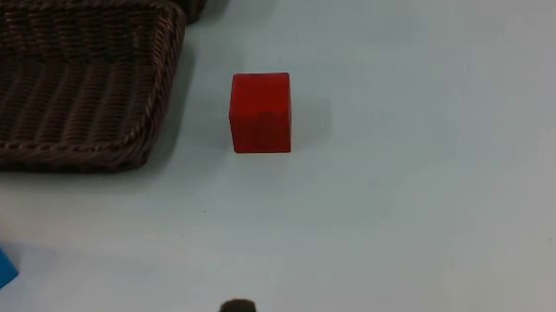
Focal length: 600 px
Checking: how far is the red cube from my camera right now (centimeters)?
Seen from the camera, the red cube lies at a depth of 49.3 cm.
Am I right that the red cube is wider than 2.2 cm? Reply YES or NO.
YES.
